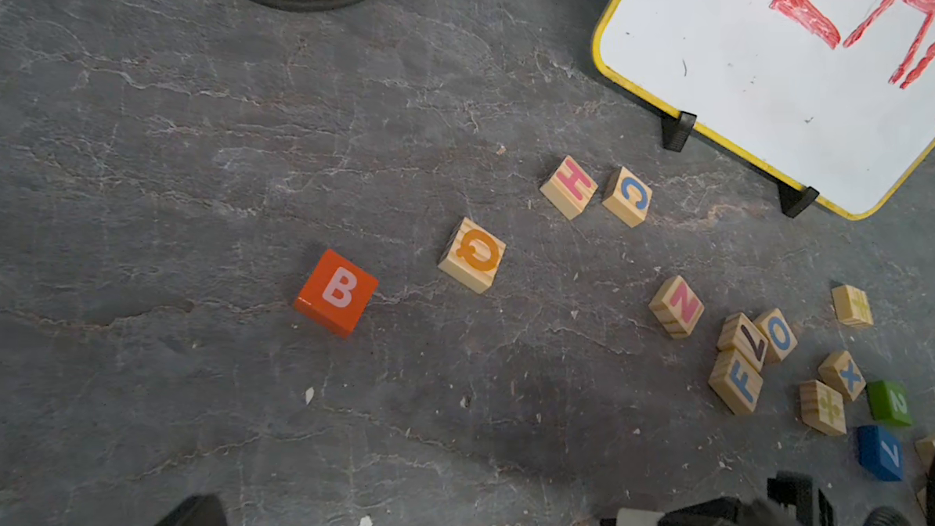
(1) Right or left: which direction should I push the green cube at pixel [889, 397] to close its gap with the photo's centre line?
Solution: left
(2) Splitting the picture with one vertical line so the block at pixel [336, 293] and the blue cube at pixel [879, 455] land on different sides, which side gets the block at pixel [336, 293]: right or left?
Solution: left
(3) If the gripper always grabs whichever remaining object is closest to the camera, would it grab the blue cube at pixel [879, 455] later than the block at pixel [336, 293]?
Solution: yes
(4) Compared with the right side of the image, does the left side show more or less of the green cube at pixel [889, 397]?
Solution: less
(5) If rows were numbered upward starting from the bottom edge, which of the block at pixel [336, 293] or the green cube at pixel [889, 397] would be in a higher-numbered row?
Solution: the block
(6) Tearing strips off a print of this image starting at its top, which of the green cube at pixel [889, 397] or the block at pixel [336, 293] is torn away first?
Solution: the block
